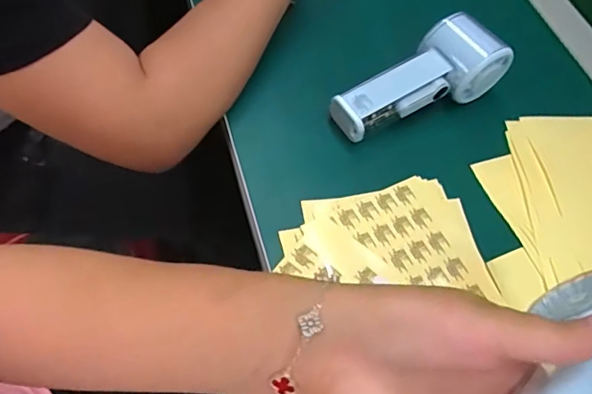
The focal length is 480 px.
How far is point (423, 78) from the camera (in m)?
0.377
